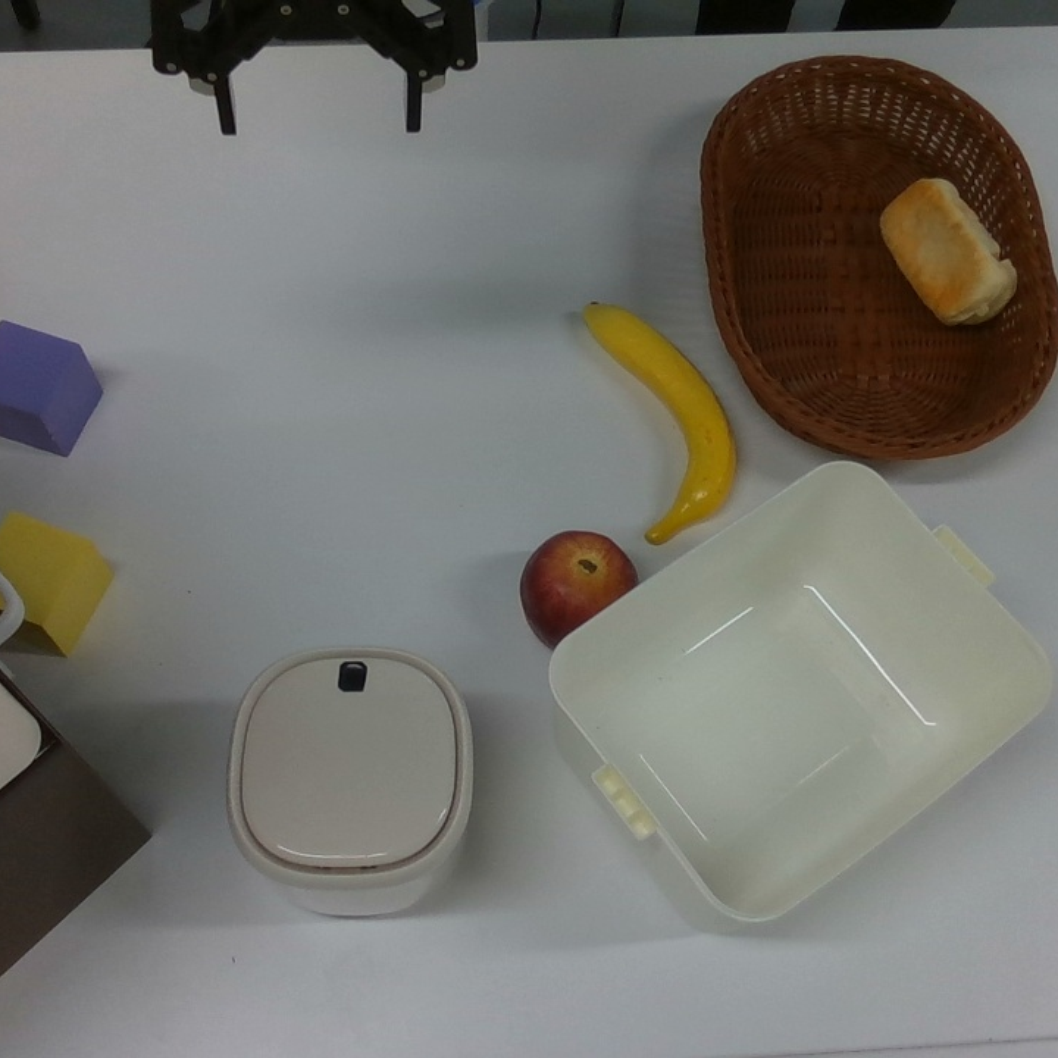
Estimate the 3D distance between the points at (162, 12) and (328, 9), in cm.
7.3
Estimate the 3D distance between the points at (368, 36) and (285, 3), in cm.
4.1
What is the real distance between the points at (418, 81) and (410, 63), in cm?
1.4
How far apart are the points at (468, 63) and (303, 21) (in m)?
0.081
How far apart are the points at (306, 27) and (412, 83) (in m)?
0.061
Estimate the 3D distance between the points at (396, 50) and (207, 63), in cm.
8.8
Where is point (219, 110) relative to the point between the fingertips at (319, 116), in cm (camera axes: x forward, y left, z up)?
-2.6, 4.5, -0.5
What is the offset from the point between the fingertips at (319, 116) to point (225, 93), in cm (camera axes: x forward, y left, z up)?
-3.4, 4.0, 0.1
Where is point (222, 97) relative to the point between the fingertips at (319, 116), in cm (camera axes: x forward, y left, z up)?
-3.4, 4.2, -0.1
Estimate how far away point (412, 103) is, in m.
0.647
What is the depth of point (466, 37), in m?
0.608
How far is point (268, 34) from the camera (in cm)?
58.8
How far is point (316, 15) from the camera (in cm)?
58.9
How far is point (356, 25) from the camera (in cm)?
58.5
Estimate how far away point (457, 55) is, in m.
0.618
